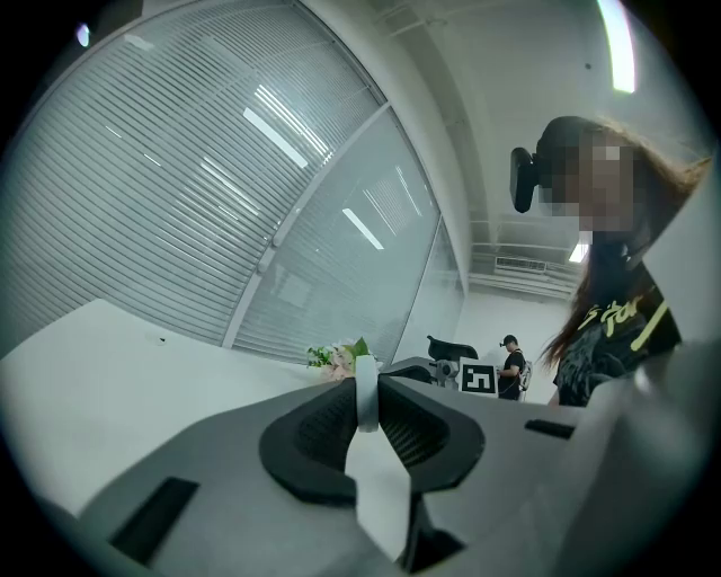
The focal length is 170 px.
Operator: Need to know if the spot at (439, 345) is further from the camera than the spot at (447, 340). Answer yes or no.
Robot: no
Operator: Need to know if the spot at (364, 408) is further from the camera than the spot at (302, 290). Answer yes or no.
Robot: no
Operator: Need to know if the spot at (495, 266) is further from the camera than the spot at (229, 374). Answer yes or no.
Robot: yes
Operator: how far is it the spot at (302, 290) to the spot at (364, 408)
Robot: It comes to 23.3 inches.
